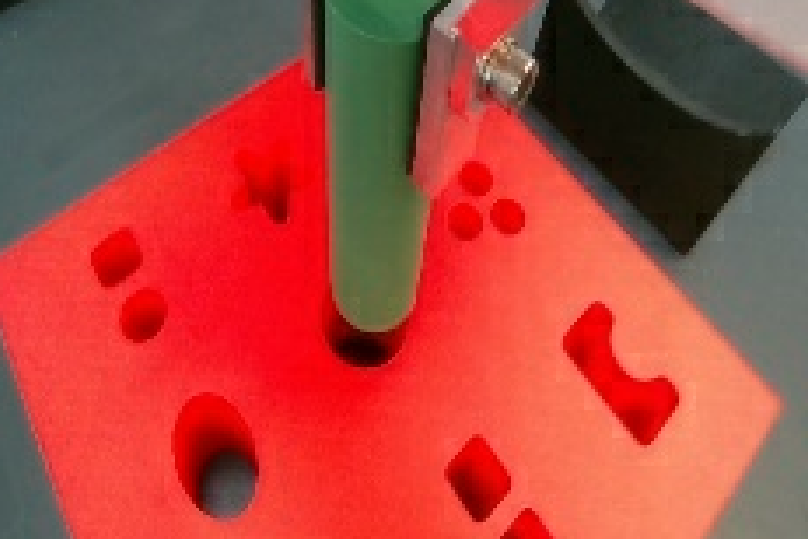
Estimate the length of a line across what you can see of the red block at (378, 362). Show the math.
Physical size ≈ 28.4 cm
Endpoints: (12, 362), (743, 362)
Size in pixels = 743 - 12 = 731 px
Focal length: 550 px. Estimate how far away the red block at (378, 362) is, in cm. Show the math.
Depth = focal length × physical size / size in pixels = 550 × 28.4 / 731 = 21.4 cm
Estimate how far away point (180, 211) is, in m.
0.238
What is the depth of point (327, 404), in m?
0.202
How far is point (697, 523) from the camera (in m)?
0.188
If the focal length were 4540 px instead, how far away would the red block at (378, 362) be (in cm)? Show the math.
Depth = focal length × physical size / size in pixels = 4540 × 28.4 / 731 = 176.4 cm
